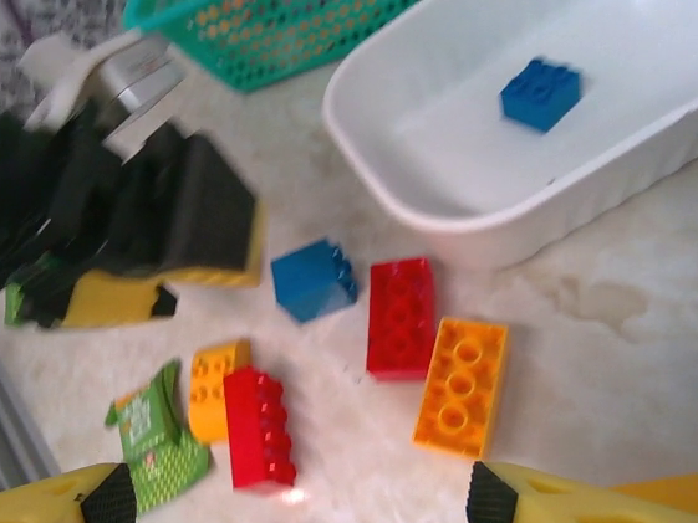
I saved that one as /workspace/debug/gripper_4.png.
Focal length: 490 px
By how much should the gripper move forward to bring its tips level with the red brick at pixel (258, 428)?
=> 13.0cm
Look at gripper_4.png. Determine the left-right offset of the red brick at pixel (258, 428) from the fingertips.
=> Left 2.2cm
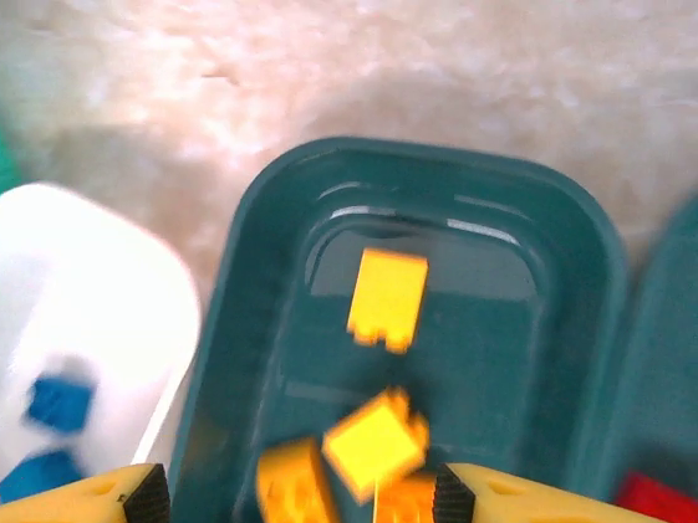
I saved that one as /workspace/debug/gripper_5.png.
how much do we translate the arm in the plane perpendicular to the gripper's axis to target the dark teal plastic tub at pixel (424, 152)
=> Right 5.3cm, up 4.0cm
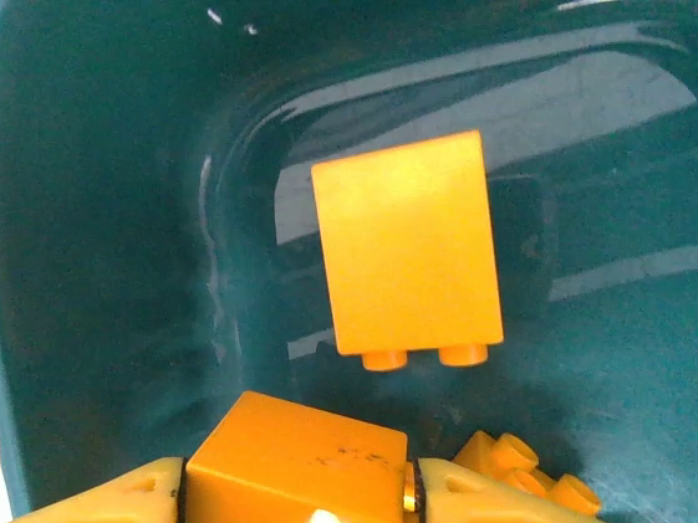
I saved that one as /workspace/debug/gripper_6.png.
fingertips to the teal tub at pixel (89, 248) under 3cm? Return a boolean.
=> False
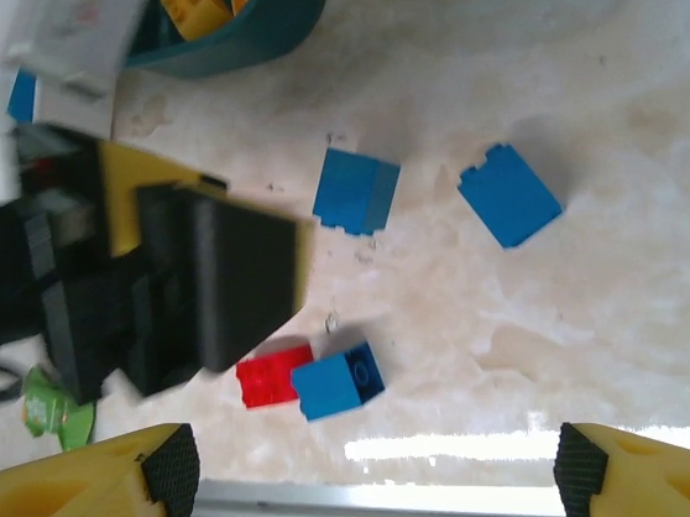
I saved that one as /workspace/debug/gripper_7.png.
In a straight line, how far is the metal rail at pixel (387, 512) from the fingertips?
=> 23.9cm
